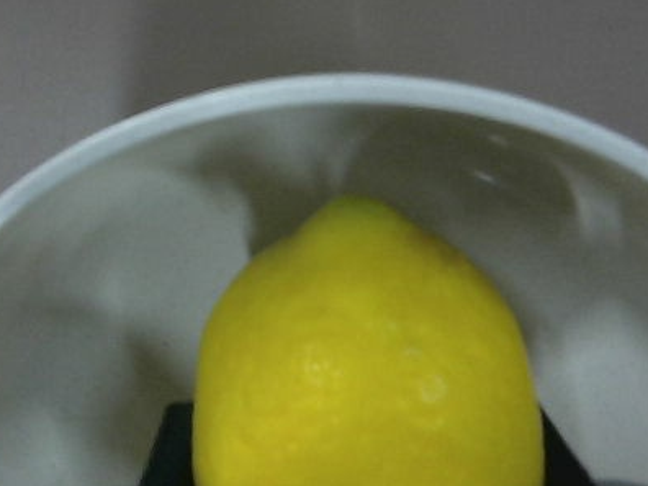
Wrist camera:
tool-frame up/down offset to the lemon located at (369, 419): 1.0 inches up
